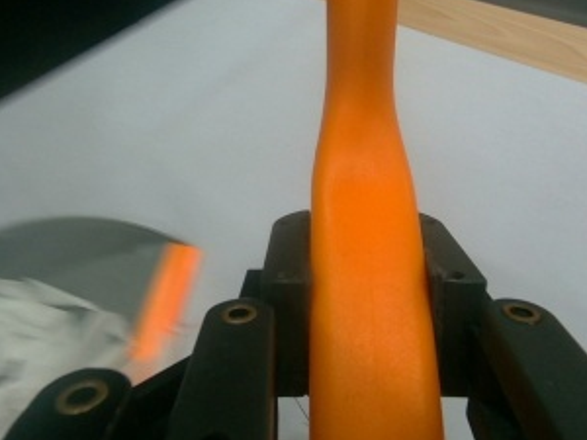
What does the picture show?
A black gripper holds a long orange handle above a pale surface, with a blurry grey rounded object and some pale crumpled material to the left.
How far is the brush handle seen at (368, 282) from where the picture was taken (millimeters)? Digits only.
81
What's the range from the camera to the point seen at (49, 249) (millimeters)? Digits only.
261
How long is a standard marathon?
A standard marathon is about 42.2 kilometres long.
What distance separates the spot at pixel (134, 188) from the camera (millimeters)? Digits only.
283
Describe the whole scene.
A black gripper with brass-coloured rings at its joints grips an orange handle that runs up through the middle of the view. Beneath it is a plain whitish surface, with a strip of light wood at the upper right. On the left, out of focus, are a grey rounded shape, an orange strip and some pale crumpled material.
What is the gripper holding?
It is holding a smooth orange handle.
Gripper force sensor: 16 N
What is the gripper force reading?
The gripper force reads 16 N.
